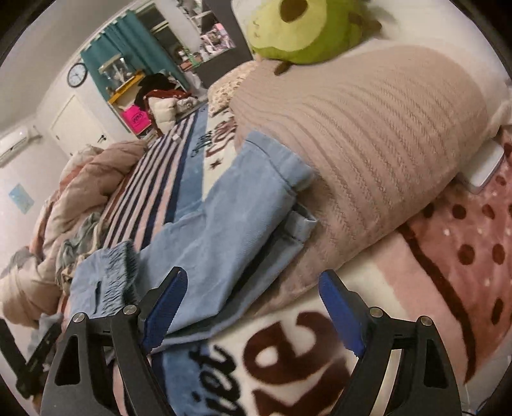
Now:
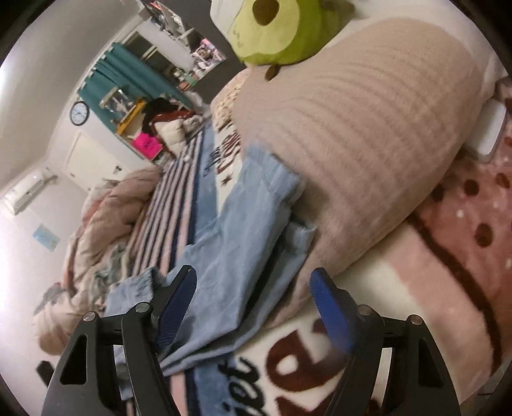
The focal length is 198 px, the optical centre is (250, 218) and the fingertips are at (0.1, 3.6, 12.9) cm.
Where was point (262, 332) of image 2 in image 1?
[243, 320]
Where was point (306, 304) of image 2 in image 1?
[299, 297]
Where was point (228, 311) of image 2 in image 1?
[210, 295]
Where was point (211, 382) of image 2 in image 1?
[180, 369]
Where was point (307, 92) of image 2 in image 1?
[322, 93]
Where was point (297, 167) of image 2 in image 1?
[307, 159]
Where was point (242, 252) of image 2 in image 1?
[231, 236]
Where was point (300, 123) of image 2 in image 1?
[313, 120]
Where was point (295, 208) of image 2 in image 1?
[300, 198]
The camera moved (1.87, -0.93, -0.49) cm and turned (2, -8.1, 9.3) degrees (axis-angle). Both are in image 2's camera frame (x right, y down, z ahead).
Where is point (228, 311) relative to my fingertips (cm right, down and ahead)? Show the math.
Same point in image 1: (210, 295)
Lens distortion: small
Corrected for the turn = (210, 295) rotated by (-2, 8.1, -9.3) degrees = (251, 305)
Shift in x = 251 - 228 = 23 px
Pixels from centre = 251 - 250 = 1 px
Depth = (focal length × move right - pixels from centre × move ahead) / shift = (198 × 1.87 - 1 × (-0.49)) / 23 = (370.26 - (-0.49)) / 23 = 370.75 / 23 = 16.1 cm
Right of the camera ≈ -1.9 cm
Down from the camera ≈ 8.3 cm
Offset = (right, down, depth) - fingertips = (-1.9, 8.3, 16.1) - (0.1, 3.6, 12.9) = (-2.0, 4.7, 3.2) cm
Is that point where the fingertips would close? no
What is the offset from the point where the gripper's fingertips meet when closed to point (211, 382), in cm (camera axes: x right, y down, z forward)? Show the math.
Same point in image 1: (180, 369)
Lens distortion: large, but it mostly cancels out here
Corrected for the turn = (180, 369) rotated by (-2, 8.1, -9.3) degrees = (234, 382)
Shift in x = 234 - 211 = 23 px
Pixels from centre = 234 - 250 = -16 px
Depth = (focal length × move right - pixels from centre × move ahead) / shift = (198 × 1.87 - (-16) × (-0.49)) / 23 = (370.26 - 7.84) / 23 = 362.42 / 23 = 15.8 cm
Right of the camera ≈ -4.3 cm
Down from the camera ≈ 18.2 cm
Offset = (right, down, depth) - fingertips = (-4.3, 18.2, 15.8) - (0.1, 3.6, 12.9) = (-4.4, 14.6, 2.9) cm
Is that point where the fingertips would close? no
